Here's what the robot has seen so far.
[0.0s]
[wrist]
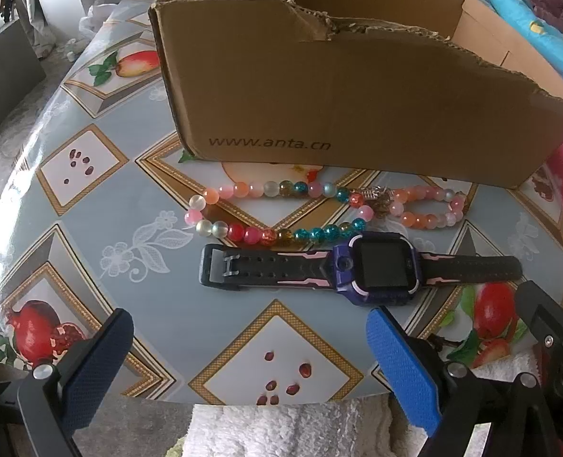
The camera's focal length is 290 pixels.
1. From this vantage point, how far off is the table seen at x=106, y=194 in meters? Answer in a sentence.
I'd estimate 0.17m.
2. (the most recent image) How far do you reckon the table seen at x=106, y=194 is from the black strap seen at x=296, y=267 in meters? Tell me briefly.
Close to 0.13m.
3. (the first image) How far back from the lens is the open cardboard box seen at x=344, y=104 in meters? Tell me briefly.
Maybe 0.15m.
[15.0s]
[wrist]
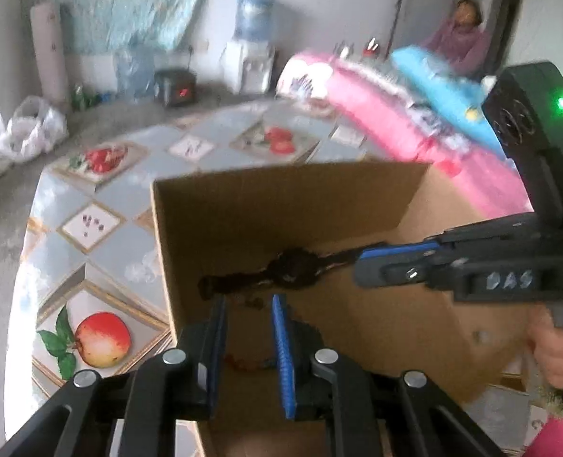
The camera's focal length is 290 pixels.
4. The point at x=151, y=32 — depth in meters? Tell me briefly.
1.42m, roughly.
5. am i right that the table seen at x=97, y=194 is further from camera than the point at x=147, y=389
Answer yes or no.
Yes.
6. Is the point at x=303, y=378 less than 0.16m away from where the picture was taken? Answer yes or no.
Yes.
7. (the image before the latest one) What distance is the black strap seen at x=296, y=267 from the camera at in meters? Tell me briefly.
0.16m from the camera.
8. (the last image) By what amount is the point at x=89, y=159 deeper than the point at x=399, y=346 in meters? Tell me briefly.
Estimated 0.11m.
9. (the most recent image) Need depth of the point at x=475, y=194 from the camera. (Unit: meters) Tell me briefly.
Roughly 0.44m.
